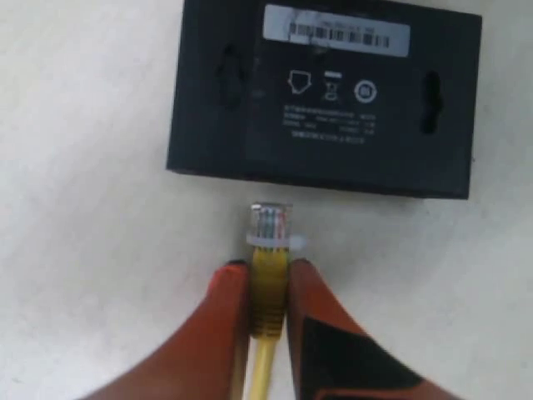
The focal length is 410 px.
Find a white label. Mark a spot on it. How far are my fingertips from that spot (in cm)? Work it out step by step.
Where the fingertips would meet: pixel (270, 290), depth ~ 12.0 cm
White label: pixel (287, 24), depth ~ 11.0 cm
Ahead = object depth - fingertip depth = 11.0 - 12.0 = -1.0 cm
Right of the fingertips ~ 0.4 cm
Down from the fingertips ~ -7.4 cm
Straight-line distance = sqrt(ahead**2 + right**2 + down**2) = sqrt((-1.0)**2 + 0.4**2 + (-7.4)**2) = 7.5 cm
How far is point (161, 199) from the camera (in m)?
0.128
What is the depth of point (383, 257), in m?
0.136
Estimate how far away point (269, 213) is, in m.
0.114
